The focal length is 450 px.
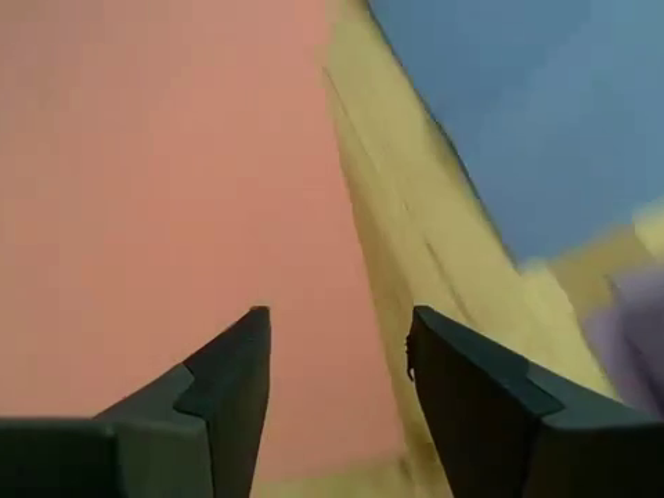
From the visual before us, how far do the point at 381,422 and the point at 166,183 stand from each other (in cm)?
13.4

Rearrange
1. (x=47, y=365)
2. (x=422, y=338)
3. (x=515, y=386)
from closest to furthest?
(x=515, y=386)
(x=422, y=338)
(x=47, y=365)

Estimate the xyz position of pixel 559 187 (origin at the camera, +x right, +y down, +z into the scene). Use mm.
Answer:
(100, -27, 206)

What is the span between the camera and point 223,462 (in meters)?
0.061

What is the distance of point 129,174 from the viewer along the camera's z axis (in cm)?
19.4

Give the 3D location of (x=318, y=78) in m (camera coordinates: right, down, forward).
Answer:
(-0.007, -0.081, 0.215)

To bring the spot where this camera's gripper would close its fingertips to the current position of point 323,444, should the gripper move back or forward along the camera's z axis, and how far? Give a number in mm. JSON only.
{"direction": "forward", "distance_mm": 58}

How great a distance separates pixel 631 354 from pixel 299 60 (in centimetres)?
19.3

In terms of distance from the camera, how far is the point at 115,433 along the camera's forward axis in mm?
32

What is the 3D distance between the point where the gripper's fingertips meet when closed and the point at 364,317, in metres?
0.075

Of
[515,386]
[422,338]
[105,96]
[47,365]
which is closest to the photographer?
[515,386]

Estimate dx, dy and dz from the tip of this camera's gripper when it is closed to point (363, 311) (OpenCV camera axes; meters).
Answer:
(0.010, 0.006, 0.074)

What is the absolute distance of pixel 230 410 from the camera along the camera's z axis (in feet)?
0.209

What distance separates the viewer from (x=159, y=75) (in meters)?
0.210

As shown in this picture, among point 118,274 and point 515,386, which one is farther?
point 118,274

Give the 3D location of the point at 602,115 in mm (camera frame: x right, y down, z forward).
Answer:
(126, -62, 218)

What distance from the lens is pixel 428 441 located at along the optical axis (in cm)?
17.1

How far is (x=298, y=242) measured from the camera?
0.190m

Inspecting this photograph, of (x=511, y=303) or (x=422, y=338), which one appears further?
(x=511, y=303)

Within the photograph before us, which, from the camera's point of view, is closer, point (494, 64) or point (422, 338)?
point (422, 338)

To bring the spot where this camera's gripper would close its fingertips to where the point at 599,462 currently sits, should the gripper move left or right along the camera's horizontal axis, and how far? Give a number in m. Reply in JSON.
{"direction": "right", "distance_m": 0.027}

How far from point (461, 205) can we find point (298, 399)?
4.21 inches

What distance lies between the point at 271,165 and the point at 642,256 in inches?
6.45

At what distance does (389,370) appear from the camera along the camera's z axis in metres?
0.178

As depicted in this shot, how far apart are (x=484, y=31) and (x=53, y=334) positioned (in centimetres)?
24.3

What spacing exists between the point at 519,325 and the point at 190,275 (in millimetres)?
136

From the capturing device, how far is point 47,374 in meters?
0.168
